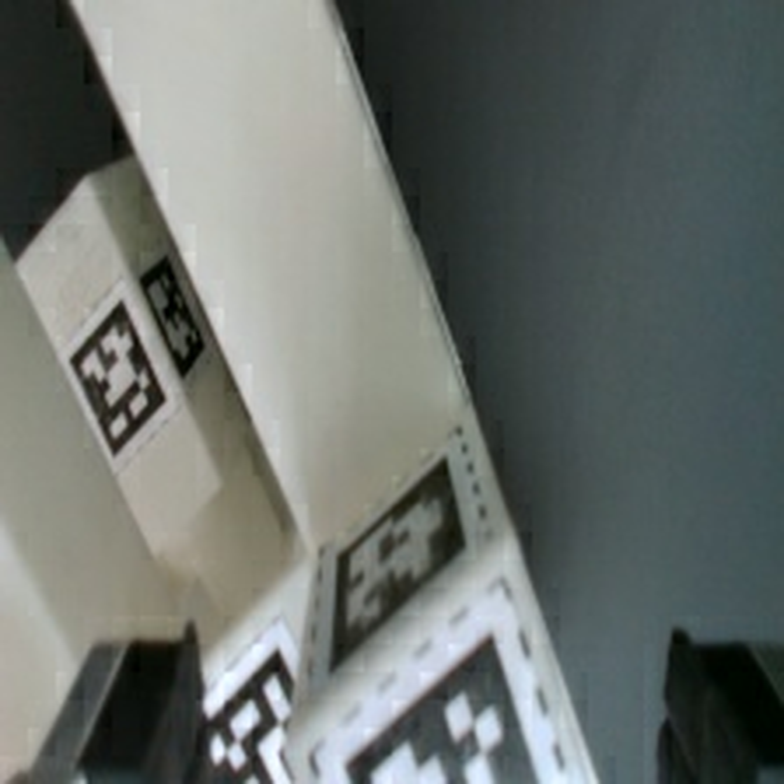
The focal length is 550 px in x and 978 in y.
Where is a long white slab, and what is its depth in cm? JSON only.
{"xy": [250, 124], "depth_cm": 8.0}
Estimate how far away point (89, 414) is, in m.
0.155
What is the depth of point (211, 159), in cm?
8.1
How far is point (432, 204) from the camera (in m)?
0.184
